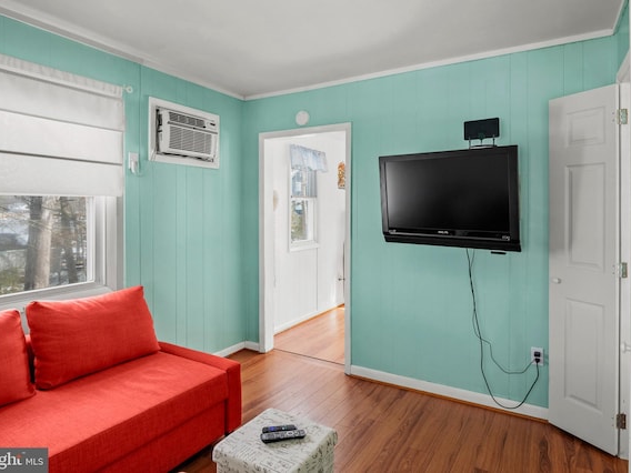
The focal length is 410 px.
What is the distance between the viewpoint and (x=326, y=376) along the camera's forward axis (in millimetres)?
3511

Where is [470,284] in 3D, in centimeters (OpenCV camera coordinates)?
(114, 36, 299)

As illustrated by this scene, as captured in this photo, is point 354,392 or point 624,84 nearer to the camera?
point 624,84

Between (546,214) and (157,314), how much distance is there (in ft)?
9.74

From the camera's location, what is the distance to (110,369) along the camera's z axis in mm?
2444

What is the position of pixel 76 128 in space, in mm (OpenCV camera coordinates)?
(-1554, -704, 2712)

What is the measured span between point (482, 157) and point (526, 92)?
70 centimetres

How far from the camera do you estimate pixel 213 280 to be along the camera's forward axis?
3.85m

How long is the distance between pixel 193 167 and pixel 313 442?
259 centimetres

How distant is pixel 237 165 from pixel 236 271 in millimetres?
1052

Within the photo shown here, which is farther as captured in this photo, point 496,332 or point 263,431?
point 496,332

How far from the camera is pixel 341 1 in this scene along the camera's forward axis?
89.6 inches

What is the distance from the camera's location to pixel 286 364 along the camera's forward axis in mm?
3796

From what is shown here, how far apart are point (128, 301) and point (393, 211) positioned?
1902mm

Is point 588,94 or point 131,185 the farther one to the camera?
point 131,185

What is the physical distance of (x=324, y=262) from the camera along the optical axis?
5.62 m

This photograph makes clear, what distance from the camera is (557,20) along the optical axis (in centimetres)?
240

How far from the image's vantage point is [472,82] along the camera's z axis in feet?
9.67

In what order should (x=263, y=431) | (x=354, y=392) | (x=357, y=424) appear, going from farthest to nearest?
(x=354, y=392)
(x=357, y=424)
(x=263, y=431)

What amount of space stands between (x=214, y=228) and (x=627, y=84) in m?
3.21

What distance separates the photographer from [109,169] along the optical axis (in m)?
2.92

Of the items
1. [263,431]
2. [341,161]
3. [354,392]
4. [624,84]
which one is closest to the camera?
[263,431]

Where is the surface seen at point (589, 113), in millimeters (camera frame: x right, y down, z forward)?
(1609, -721, 2367)
